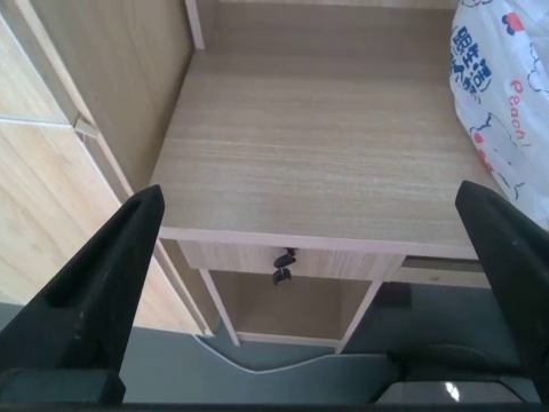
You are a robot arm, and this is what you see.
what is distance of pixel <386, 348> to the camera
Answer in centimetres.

Depth: 99.7 centimetres.

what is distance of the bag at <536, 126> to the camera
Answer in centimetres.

Depth: 36.7 centimetres.

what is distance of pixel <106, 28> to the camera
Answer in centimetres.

Depth: 36.4 centimetres.

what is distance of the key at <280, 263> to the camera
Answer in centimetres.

Depth: 43.7 centimetres.

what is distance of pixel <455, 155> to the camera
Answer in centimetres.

Depth: 46.1 centimetres.

